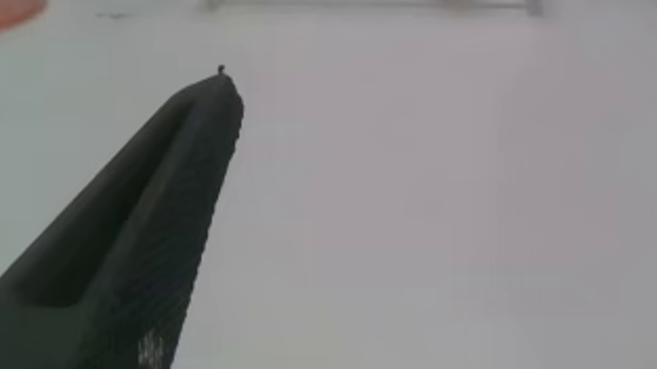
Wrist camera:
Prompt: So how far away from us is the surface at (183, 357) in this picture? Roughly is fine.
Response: Around 29 cm

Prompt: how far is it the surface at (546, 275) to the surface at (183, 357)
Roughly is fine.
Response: Around 16 cm

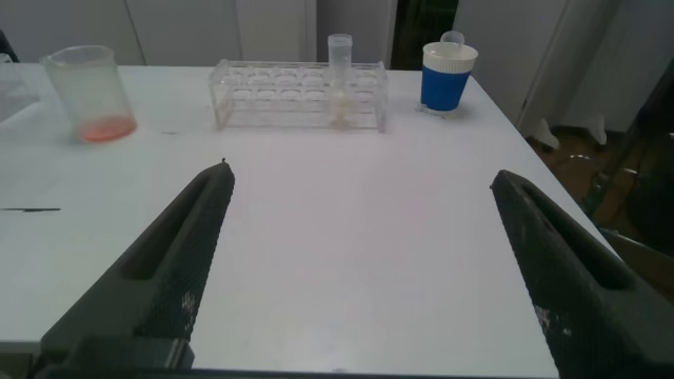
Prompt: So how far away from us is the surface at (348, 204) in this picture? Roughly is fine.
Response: Around 37 cm

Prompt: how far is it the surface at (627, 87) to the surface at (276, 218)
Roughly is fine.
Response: Around 209 cm

